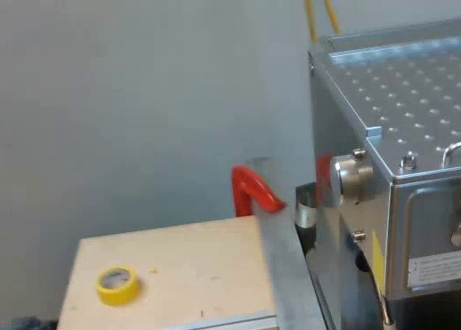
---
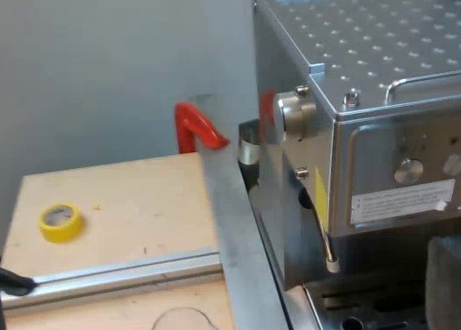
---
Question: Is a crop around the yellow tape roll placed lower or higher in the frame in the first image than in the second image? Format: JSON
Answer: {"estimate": "lower"}

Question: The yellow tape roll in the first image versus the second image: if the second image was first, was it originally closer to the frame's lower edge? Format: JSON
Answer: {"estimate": "no"}

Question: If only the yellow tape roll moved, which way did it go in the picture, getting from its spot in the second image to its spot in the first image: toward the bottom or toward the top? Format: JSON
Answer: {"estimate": "toward the bottom"}

